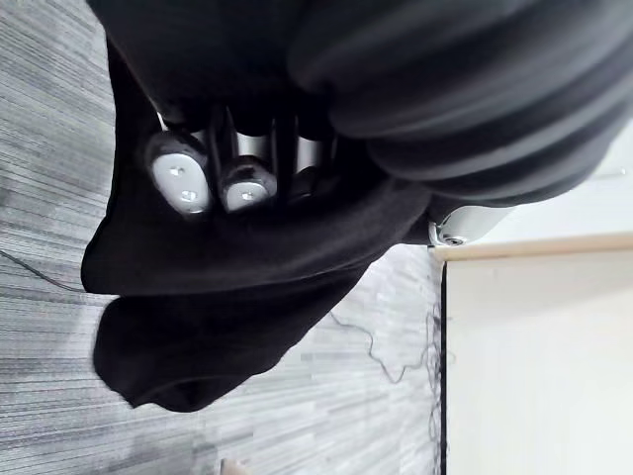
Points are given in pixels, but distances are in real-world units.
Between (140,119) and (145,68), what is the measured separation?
4.4cm

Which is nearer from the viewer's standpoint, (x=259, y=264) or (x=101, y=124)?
(x=259, y=264)

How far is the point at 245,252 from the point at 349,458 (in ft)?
4.62

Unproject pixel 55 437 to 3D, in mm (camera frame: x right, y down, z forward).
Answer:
(-447, 318, 493)

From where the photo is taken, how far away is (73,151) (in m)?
0.53

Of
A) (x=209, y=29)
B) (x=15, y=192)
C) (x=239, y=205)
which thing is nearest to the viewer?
(x=209, y=29)

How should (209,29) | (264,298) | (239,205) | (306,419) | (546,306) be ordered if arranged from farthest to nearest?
(546,306), (306,419), (264,298), (239,205), (209,29)

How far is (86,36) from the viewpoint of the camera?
1.807ft

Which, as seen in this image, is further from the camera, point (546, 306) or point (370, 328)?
point (546, 306)

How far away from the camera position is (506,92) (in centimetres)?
4.9

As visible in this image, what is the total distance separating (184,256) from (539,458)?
8.456 feet

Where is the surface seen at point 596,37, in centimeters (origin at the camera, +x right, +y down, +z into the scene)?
(3.8, -2.9, 4.1)

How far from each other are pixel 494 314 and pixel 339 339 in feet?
5.22

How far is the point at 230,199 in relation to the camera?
93 mm

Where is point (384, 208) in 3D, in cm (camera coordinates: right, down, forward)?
(2.0, -1.3, 9.9)

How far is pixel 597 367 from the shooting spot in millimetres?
1852

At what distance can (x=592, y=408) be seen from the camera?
1.79m

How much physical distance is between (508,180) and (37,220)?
2.160ft

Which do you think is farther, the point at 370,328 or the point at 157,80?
the point at 370,328

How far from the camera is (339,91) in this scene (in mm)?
59

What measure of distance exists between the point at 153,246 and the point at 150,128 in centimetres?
4.2

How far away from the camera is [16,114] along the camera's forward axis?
0.47 metres

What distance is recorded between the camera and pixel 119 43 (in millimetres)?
62
